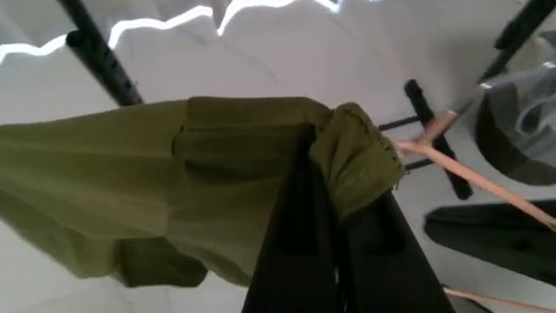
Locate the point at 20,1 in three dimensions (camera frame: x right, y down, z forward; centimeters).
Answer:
(-75.7, -45.7, 115.3)

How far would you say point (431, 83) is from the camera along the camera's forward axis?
1.29 meters

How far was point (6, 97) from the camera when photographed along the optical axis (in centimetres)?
129.1

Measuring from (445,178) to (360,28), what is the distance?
0.61 meters

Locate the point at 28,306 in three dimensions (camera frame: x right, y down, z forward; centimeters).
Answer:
(-65.8, 39.5, 105.8)

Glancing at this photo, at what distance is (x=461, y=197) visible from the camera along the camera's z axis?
1.12 metres

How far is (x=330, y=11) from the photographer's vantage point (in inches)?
55.54

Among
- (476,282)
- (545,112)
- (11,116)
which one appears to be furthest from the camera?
(11,116)

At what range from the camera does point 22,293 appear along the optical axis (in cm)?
107.2

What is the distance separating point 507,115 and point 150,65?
1.10m

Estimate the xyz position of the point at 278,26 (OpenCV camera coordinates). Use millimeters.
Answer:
(4, -464, 1385)

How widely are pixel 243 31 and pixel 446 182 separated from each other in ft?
2.77

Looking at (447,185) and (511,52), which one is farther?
(447,185)

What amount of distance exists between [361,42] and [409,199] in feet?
1.90

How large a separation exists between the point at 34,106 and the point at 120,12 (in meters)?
0.41

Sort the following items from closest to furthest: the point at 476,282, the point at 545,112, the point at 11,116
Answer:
the point at 545,112, the point at 476,282, the point at 11,116

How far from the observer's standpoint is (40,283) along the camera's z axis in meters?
1.08

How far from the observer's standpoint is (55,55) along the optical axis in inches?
53.14

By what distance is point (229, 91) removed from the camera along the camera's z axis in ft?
4.20

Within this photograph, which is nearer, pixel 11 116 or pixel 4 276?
pixel 4 276

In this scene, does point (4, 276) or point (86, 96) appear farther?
point (86, 96)

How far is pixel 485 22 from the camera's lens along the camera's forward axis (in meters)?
1.39

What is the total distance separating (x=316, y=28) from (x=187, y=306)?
0.99 meters
